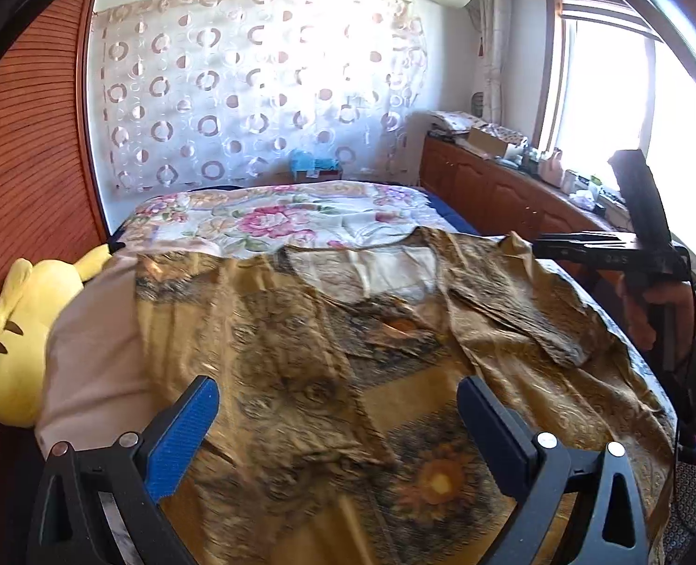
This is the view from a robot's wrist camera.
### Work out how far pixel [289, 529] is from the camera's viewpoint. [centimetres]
10.5 centimetres

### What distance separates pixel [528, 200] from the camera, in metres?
1.169 metres

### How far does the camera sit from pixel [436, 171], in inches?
70.4 inches

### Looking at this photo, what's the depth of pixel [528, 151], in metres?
1.325 metres

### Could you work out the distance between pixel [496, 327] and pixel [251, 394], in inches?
8.4 inches

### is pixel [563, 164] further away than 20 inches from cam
yes

